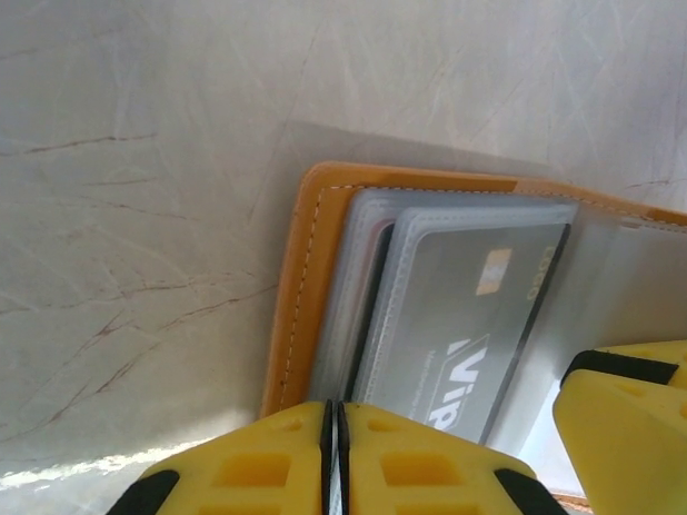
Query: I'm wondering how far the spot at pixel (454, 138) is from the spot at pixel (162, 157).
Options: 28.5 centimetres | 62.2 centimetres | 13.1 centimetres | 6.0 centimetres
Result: 6.0 centimetres
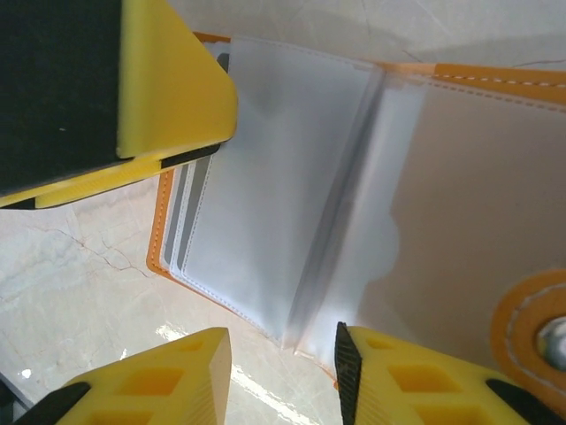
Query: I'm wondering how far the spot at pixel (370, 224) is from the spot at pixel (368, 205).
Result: 0.6 centimetres
